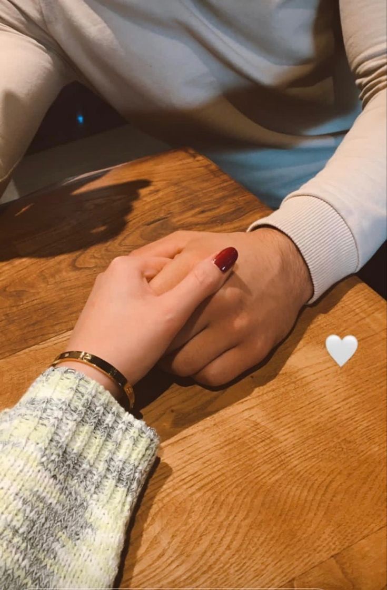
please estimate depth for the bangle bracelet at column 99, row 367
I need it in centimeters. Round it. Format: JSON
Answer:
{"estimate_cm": 55}
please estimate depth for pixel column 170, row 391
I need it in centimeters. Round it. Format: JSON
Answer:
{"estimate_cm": 59}
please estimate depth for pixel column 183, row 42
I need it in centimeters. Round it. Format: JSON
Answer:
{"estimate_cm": 76}
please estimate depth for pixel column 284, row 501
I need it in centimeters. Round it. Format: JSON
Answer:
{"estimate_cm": 54}
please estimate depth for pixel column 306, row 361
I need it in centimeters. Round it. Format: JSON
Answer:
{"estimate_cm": 60}
